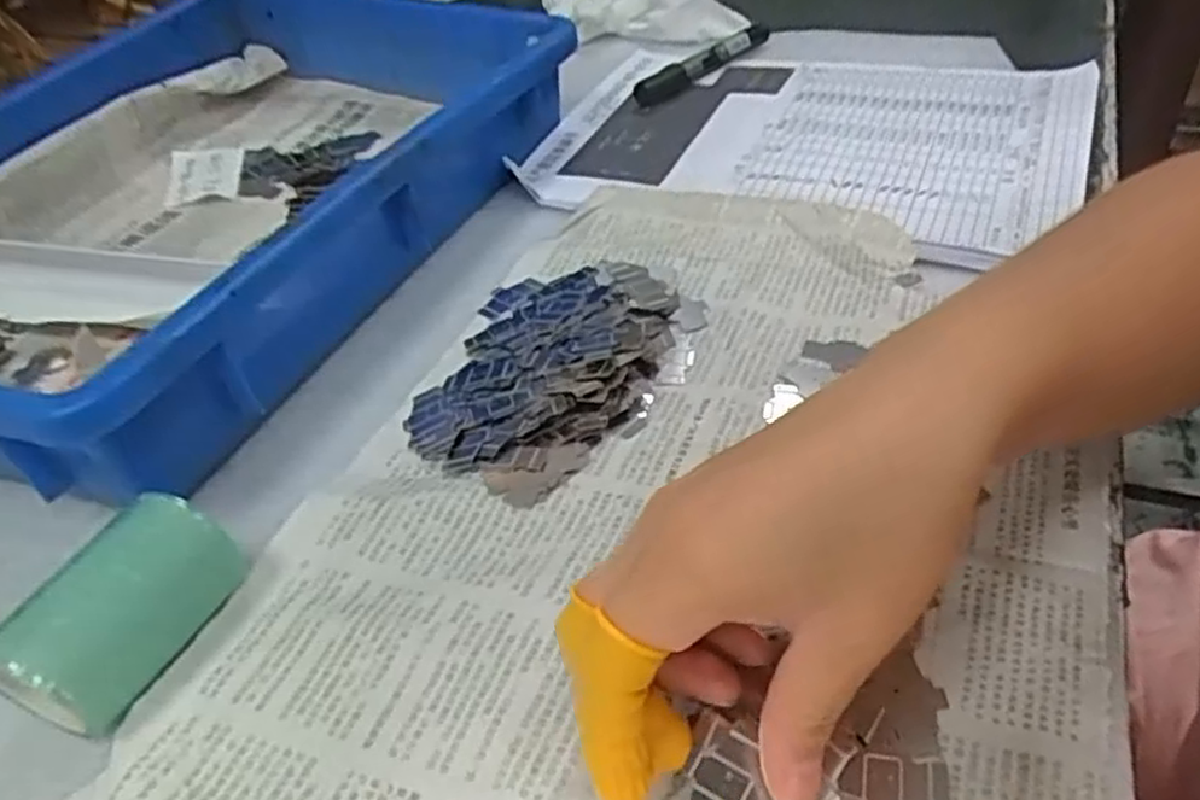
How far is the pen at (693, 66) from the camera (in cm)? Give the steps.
Edges: (635, 101), (765, 26)
Actual span across the line of sight ≈ 10.0 cm
Span in pixels = √((765 − 635)² + (101 − 26)²) = 150 px
Focal length ≈ 870 px
Distance from the camera = focal length × actual span / span in pixels = 870 × 10.0 / 150 = 58.0 cm
